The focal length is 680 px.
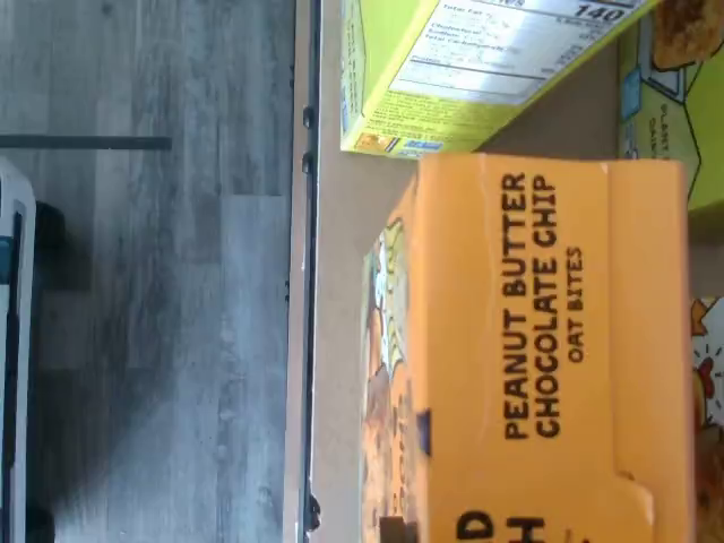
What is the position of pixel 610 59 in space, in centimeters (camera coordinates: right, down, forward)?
(10.2, -9.6, 29.5)

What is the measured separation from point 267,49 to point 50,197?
1.234 feet

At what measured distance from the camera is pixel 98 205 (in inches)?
37.88

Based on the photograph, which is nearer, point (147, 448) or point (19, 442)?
point (19, 442)

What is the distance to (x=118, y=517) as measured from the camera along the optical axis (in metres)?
0.920

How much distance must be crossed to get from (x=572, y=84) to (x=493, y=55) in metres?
0.130

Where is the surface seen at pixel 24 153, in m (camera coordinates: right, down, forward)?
(-0.485, -0.182, 0.959)

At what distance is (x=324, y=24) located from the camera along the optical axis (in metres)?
0.280

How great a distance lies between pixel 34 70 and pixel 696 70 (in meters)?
0.971

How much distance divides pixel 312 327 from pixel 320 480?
0.058m

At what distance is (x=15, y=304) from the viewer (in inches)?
26.18

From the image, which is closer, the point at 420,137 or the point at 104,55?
the point at 420,137

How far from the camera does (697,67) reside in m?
0.236

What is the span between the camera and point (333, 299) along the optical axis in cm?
26.7

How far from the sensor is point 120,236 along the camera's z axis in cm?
96.1

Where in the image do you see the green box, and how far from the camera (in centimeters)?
(475, 68), 18.5 centimeters

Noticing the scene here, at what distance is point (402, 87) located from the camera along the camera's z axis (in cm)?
20.2

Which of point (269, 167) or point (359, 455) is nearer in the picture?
point (359, 455)
